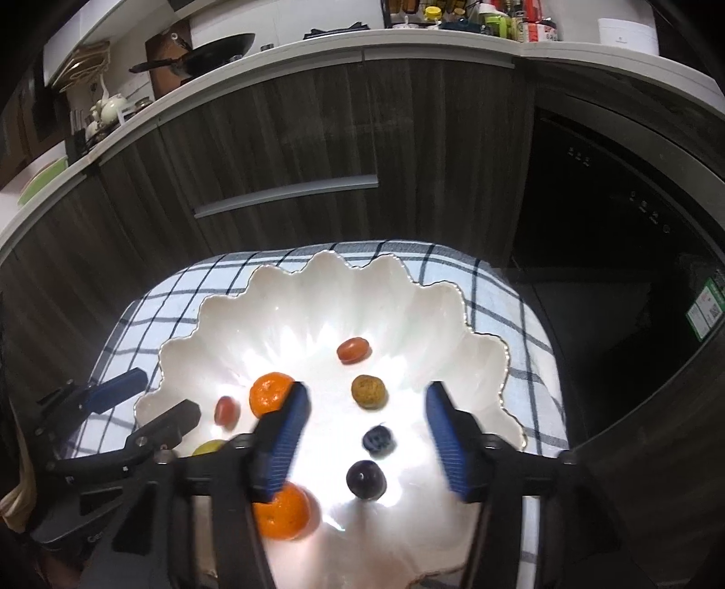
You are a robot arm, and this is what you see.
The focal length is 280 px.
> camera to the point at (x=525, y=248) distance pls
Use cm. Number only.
68.8
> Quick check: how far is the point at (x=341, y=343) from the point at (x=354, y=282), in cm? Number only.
5.7
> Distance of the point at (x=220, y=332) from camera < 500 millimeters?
yep
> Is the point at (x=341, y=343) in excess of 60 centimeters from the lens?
nope
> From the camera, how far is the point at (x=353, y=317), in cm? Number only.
25.8
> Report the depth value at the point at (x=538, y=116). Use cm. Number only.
43.2
